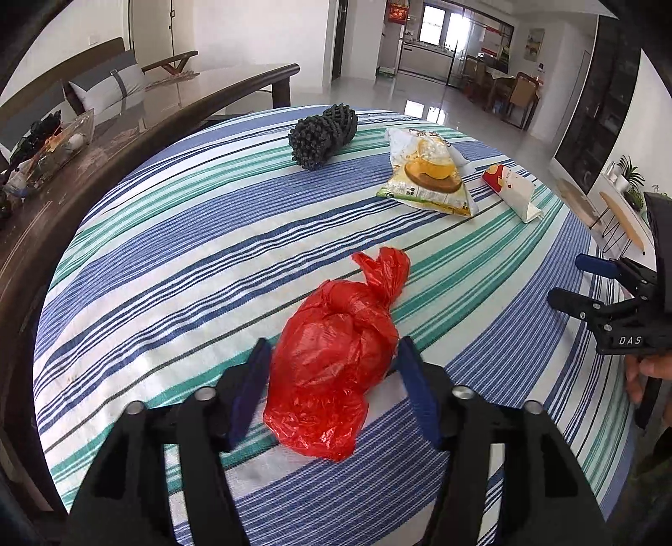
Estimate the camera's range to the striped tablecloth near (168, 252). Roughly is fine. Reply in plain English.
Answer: Around 6 inches.
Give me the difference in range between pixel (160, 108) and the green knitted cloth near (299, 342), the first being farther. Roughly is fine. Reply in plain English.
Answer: I'd need a view that shows the green knitted cloth, and this one doesn't.
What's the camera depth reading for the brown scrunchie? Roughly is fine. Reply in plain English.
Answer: I can't spot any brown scrunchie.
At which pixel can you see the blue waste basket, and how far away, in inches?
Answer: This image doesn't seem to have a blue waste basket in it.
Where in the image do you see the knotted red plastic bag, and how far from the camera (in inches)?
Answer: (332, 361), 4 inches
